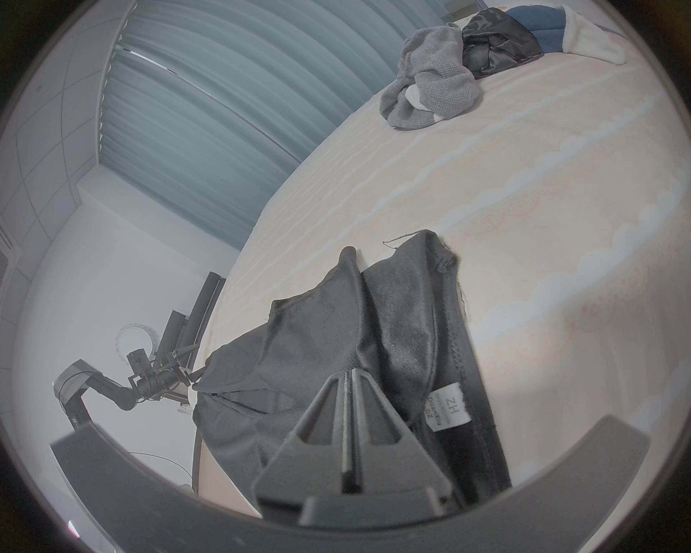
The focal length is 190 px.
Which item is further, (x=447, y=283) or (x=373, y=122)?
(x=373, y=122)

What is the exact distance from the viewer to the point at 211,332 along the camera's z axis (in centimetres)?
65.0

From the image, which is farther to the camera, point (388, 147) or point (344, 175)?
point (344, 175)

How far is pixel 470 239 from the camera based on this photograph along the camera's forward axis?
0.344 ft

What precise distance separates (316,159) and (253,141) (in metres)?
1.014

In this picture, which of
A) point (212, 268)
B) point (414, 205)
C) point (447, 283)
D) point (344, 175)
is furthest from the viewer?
point (212, 268)

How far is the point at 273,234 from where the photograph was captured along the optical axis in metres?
0.557

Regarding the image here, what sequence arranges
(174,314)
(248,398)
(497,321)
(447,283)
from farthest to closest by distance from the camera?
(174,314)
(248,398)
(447,283)
(497,321)

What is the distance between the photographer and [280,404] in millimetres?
154

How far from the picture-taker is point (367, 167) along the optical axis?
0.269 m

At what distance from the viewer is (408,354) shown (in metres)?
0.091

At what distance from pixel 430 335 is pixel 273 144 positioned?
1.747m

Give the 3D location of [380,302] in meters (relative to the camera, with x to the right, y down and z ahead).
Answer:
(0.024, 0.017, 0.119)

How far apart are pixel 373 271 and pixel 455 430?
10.8 cm

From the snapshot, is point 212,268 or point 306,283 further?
point 212,268

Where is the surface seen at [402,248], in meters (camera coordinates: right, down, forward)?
(0.038, -0.019, 0.120)

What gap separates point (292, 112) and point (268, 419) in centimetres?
166.2

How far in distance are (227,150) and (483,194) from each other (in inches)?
77.36

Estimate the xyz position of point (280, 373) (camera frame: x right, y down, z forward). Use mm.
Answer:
(-60, 89, 155)

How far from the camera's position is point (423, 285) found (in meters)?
0.101

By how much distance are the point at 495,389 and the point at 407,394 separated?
43 mm

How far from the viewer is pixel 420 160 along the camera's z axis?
0.180 metres

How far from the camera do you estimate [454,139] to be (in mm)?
153
